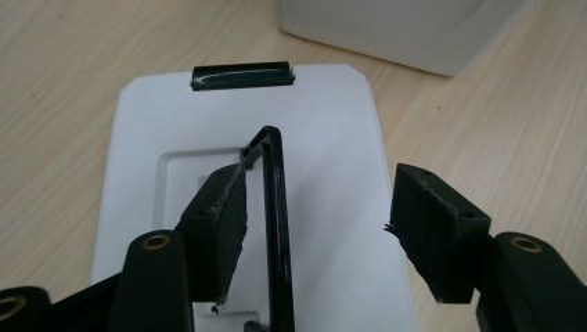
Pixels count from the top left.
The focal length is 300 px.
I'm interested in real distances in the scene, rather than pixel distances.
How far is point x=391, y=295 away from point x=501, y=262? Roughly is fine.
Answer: 11 cm
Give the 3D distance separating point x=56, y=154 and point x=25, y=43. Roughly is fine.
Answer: 11 cm
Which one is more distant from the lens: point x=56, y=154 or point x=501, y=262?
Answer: Point x=56, y=154
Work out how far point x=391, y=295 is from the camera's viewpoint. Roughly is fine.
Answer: 16 cm
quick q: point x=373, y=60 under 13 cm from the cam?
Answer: No
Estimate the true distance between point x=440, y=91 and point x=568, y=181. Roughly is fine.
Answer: 11 cm
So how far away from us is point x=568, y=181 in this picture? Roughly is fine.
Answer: 21 cm
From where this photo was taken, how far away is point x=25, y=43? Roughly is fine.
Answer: 25 cm
